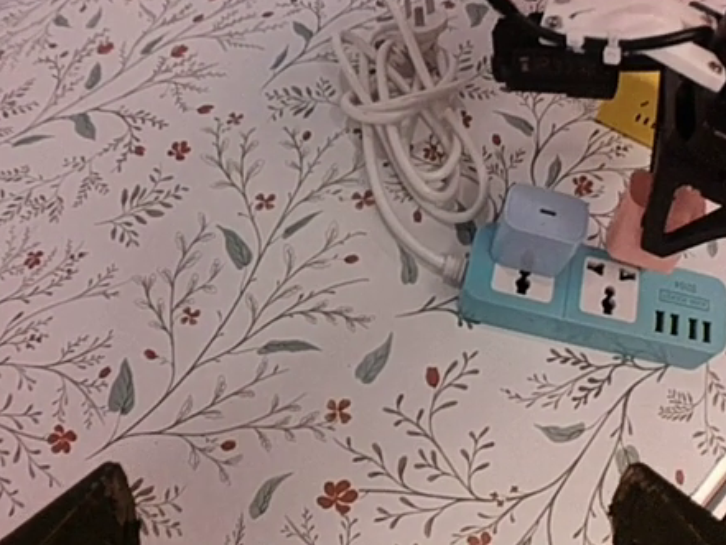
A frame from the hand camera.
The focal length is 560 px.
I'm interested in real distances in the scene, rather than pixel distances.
As the crow flies, the spot at pixel (563, 529) to the spot at pixel (37, 127) is 45.9 cm.
The camera's distance to the spot at pixel (451, 465) comes out to 28.3 cm.
The camera's distance to the spot at pixel (563, 529) comes out to 26.5 cm.
Of the spot at pixel (642, 178) and the spot at pixel (23, 269), the one in front from the camera's view is the spot at pixel (642, 178).
